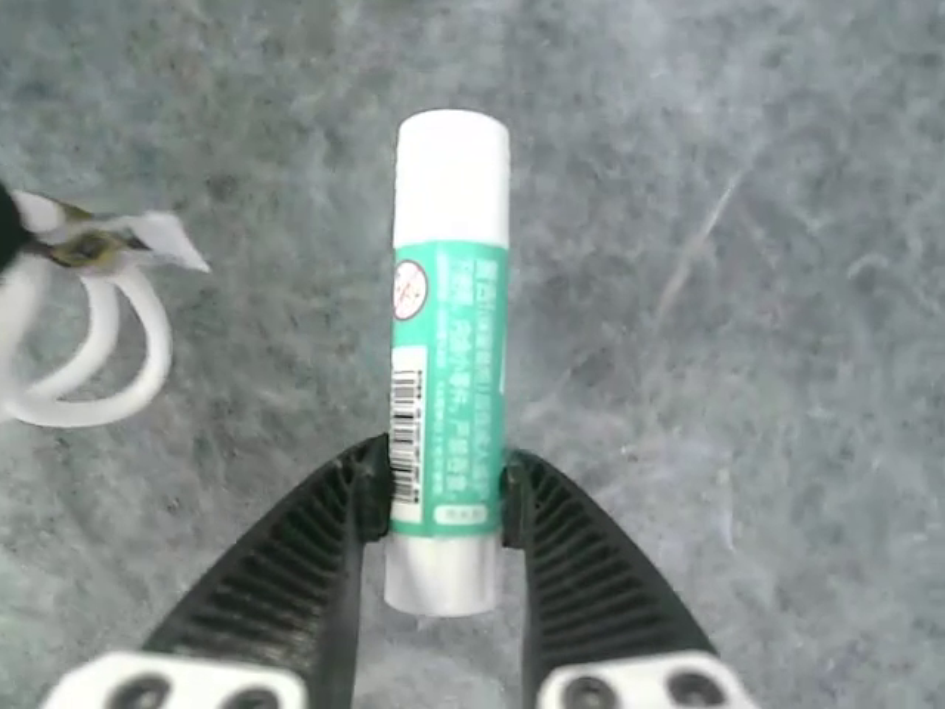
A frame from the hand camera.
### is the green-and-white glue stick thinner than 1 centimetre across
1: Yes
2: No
2

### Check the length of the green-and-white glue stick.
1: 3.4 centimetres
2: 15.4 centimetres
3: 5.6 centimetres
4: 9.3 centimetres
4

